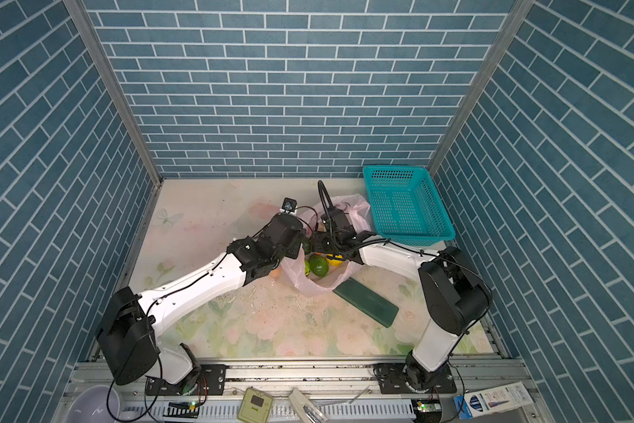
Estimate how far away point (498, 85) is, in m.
0.878
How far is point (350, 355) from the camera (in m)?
0.805
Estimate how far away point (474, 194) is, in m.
0.981
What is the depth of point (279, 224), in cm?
57.8
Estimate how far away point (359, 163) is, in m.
1.224
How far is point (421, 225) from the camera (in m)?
1.094
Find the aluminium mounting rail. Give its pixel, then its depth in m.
(365, 370), 0.785 m
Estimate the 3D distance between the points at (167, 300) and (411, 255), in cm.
45.5
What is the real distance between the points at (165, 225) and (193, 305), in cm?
67.8
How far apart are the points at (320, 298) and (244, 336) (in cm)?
25.9
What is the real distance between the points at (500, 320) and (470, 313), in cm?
53.4
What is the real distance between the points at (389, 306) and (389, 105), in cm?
68.9
